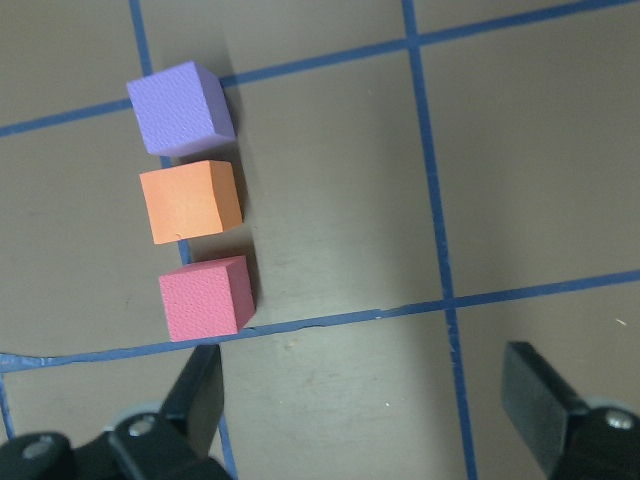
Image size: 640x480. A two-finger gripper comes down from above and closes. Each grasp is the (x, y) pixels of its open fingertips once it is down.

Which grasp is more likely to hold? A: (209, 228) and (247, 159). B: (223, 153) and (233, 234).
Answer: B

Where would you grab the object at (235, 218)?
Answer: [[185, 247], [222, 156]]

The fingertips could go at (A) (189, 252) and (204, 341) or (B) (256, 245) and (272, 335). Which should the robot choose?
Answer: A

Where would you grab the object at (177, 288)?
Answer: [[195, 253], [246, 332]]

